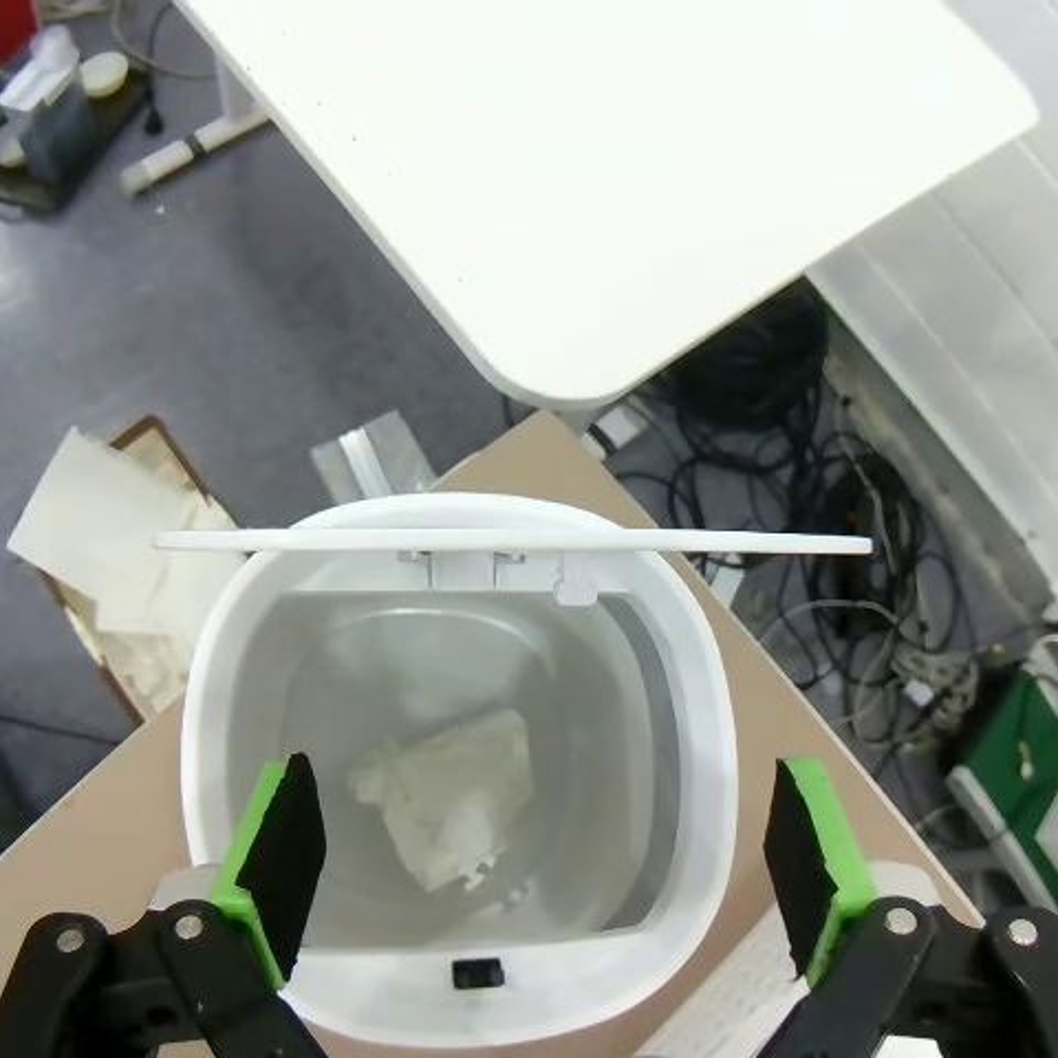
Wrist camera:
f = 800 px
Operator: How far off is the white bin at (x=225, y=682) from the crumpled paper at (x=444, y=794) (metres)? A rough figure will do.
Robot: 0.14 m
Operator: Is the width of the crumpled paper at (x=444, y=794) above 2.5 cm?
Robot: yes
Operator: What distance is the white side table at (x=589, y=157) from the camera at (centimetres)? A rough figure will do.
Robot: 40 cm
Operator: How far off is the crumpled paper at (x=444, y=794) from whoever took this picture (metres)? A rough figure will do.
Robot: 0.29 m
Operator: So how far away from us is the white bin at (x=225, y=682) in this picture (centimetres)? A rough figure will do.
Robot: 17 cm
